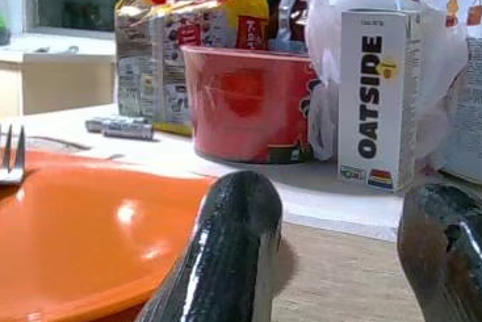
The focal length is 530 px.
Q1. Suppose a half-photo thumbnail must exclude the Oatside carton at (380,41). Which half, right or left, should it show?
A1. left

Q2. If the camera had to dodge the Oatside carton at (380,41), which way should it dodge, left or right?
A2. left

